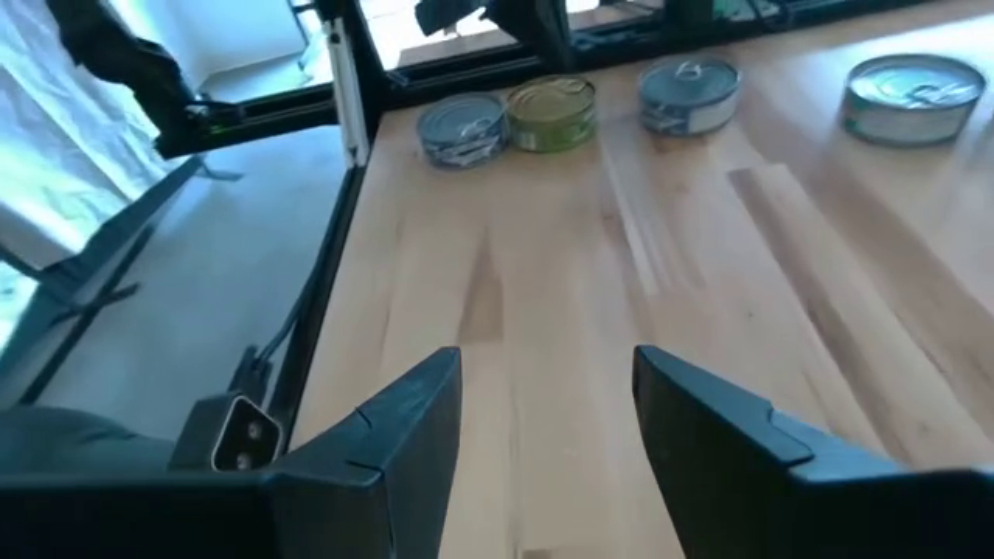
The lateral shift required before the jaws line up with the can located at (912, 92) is 0.289 m to the right.
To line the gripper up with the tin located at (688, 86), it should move 0.146 m to the right and 0.060 m up.
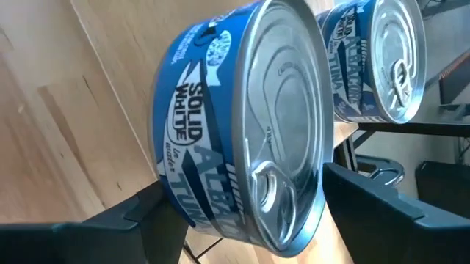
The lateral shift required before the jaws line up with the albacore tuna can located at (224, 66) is 0.015 m to the left.
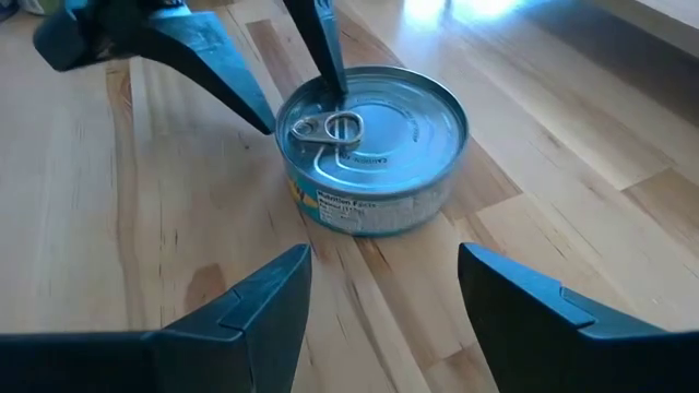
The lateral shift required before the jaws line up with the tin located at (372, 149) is 0.004 m to the left.
